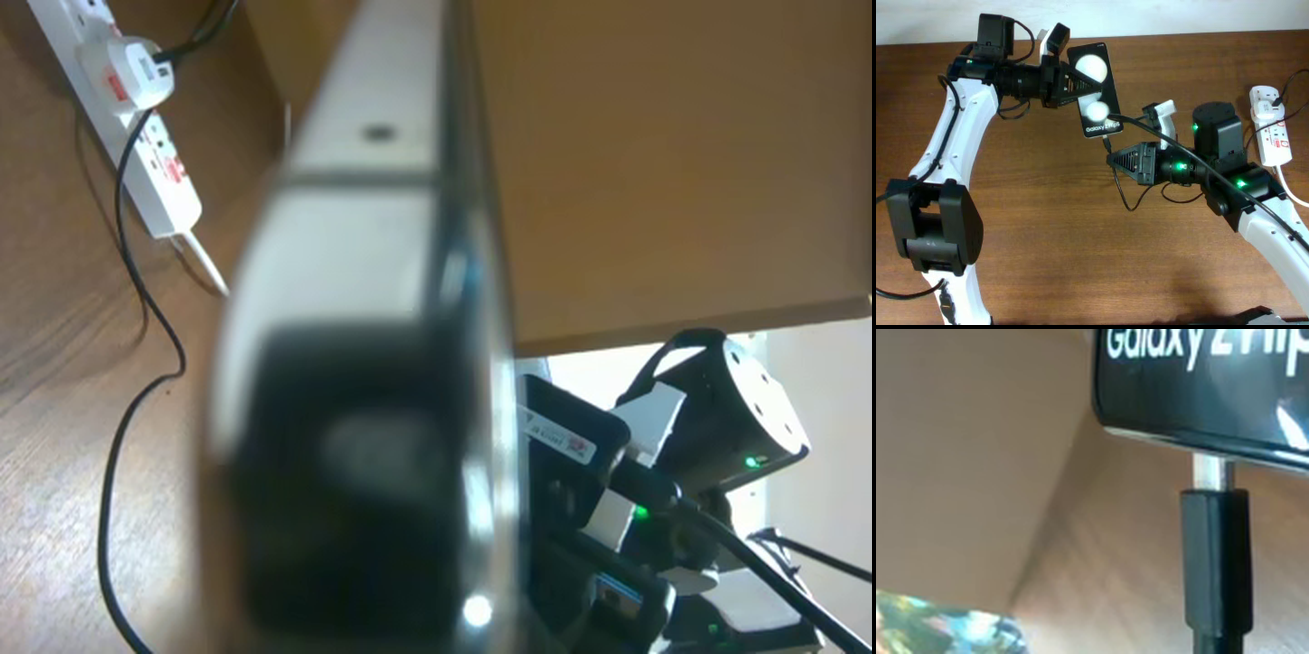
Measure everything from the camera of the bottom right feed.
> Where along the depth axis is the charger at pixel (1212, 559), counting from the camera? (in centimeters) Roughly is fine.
Roughly 8 cm from the viewpoint.
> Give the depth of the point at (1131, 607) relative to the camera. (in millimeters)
653 mm, roughly.
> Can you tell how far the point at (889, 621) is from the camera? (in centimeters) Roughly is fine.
About 237 cm from the camera.
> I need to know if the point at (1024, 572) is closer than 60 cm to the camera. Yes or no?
No
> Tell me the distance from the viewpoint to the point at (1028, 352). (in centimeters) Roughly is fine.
It's 87 cm away.
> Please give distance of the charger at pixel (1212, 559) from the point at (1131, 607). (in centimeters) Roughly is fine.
Roughly 58 cm in a straight line.
